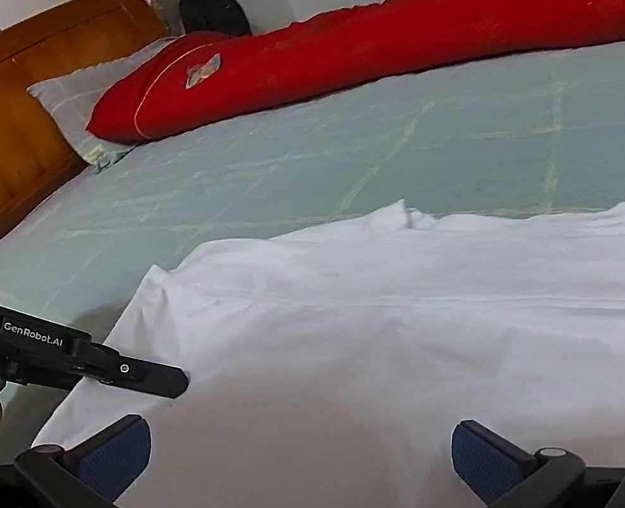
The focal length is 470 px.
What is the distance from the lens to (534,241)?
9.36 inches

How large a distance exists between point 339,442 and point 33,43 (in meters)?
1.517

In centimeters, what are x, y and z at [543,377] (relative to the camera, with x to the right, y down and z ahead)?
(9.2, 4.6, 16.7)

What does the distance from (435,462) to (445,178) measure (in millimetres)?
260

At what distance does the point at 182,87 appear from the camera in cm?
97.8

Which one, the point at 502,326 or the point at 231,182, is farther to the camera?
the point at 231,182

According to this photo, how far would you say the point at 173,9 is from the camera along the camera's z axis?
175.7 cm

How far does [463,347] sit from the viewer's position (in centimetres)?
19.8

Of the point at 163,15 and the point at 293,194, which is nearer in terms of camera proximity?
the point at 293,194

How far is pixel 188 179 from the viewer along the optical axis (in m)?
0.648

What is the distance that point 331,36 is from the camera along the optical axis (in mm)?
759

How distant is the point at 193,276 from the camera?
34.9 cm

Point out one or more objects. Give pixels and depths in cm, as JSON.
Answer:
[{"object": "long red quilt roll", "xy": [478, 36], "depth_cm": 61.1}, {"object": "shirt", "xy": [478, 334], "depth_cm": 20.1}, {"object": "pillow", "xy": [78, 99], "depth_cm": 118.9}]

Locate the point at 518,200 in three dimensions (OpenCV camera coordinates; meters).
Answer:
(0.141, -0.040, 0.304)

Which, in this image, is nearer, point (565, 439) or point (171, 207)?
point (565, 439)

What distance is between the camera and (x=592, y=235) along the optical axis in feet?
0.732

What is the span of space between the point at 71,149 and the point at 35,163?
0.125 meters

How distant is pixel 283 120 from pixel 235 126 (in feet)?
0.427
